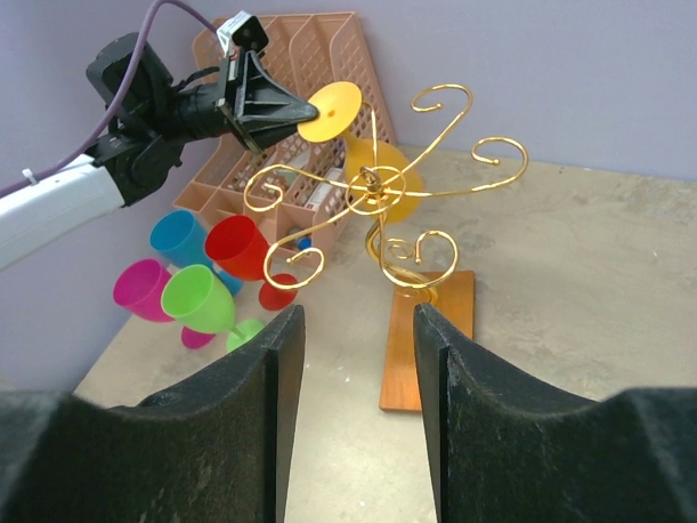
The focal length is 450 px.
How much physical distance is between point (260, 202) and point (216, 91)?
1.084 ft

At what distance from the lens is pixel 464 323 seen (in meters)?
0.619

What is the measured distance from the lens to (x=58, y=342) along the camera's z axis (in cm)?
81.6

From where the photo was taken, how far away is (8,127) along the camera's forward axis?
2.222ft

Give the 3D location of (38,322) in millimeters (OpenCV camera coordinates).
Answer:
(-536, 106, 780)

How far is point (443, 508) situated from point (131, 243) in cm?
91.7

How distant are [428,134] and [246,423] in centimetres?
83.3

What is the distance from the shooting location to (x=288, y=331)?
116mm

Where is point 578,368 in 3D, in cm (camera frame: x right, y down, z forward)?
(29.3, 13.6, 55.6)

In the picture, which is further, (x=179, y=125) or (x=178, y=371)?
(x=178, y=371)

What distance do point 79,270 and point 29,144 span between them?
22.7 cm

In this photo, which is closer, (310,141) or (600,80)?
(310,141)

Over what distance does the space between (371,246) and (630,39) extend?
42.5 cm

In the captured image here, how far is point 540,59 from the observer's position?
0.622 m

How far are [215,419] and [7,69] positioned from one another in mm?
823

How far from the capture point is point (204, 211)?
33.48 inches

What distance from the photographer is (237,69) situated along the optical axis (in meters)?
0.489

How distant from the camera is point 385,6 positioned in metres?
0.676

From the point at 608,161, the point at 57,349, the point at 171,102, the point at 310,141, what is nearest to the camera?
the point at 310,141

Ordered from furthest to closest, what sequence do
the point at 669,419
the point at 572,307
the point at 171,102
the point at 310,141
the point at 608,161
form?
the point at 608,161 → the point at 572,307 → the point at 171,102 → the point at 310,141 → the point at 669,419

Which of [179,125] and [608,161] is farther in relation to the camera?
[608,161]

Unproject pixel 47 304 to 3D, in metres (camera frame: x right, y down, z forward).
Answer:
(-0.524, 0.075, 0.786)

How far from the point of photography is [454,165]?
81.8cm
